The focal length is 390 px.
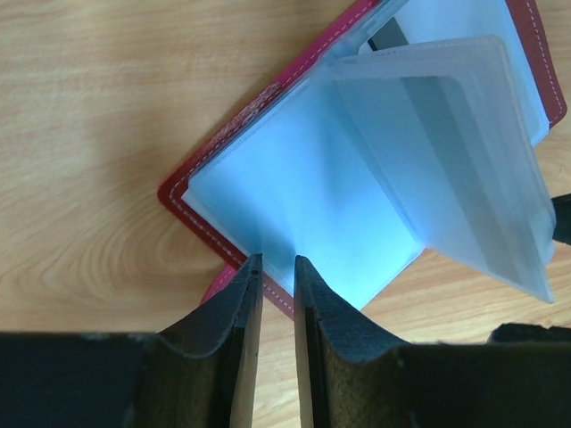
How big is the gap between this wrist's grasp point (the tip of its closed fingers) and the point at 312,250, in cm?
1.6

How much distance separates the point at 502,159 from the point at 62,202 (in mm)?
132

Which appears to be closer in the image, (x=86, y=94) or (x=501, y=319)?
(x=86, y=94)

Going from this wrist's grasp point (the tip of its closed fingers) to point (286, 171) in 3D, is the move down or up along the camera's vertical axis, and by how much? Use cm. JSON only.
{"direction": "up", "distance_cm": 3.4}

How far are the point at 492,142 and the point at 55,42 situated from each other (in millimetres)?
123

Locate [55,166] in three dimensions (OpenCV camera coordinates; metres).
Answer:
(-0.073, -0.015, 0.121)

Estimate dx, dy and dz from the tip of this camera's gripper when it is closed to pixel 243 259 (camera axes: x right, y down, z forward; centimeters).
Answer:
(-1.3, -0.1, 0.1)

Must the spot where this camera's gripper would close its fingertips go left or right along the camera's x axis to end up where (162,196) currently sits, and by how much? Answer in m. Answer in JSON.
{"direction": "left", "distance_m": 0.040}

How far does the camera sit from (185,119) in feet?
0.42

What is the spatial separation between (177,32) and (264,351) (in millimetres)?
134

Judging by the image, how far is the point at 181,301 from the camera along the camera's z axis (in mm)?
152

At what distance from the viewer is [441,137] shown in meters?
0.11

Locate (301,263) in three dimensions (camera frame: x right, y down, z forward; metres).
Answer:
(0.005, 0.017, 0.134)

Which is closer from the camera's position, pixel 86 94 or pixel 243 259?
pixel 86 94

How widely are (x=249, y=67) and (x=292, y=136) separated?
0.090 feet

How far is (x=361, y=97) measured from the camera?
12.6cm

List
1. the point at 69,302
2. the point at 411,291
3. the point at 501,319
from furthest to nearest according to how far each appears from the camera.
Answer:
the point at 501,319, the point at 411,291, the point at 69,302

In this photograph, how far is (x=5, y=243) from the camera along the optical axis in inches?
4.86

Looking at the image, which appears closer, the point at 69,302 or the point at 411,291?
the point at 69,302

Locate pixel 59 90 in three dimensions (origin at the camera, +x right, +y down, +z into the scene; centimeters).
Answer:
(-6.8, -3.7, 11.5)

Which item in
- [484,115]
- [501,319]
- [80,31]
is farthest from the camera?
[501,319]

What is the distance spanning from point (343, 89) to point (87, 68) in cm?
8.1

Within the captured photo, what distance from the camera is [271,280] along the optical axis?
155 mm

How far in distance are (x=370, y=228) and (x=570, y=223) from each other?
0.217 ft

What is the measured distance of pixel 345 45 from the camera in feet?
0.44

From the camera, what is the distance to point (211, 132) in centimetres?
13.4

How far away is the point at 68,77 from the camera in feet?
0.38
